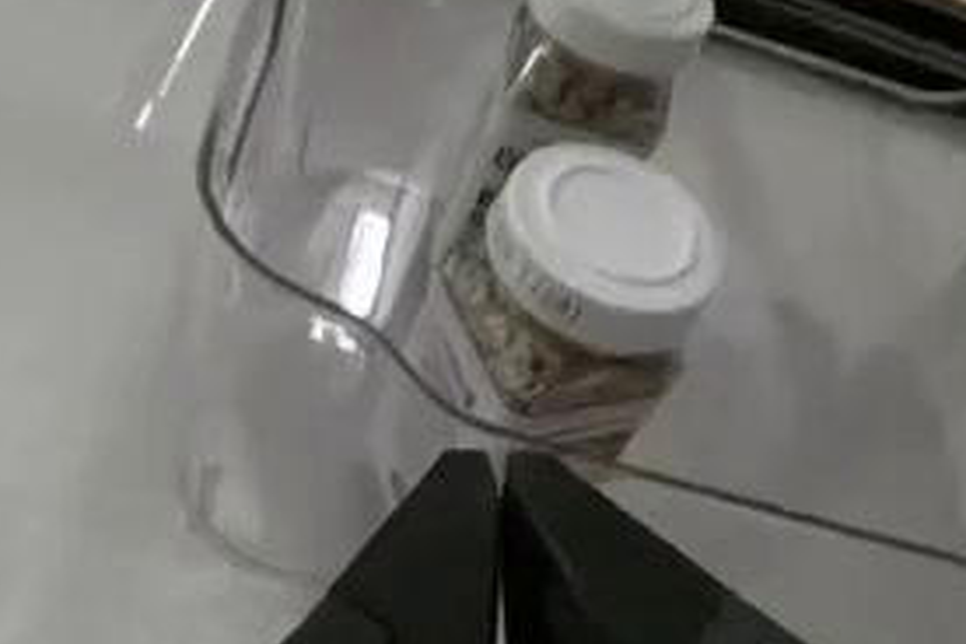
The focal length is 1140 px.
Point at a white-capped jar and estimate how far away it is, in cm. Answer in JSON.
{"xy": [614, 19], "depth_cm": 26.5}
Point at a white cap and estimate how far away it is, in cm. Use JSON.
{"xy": [596, 229], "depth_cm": 21.3}
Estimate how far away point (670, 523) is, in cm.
31.2
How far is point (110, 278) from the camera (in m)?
0.316
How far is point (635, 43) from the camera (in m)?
0.266
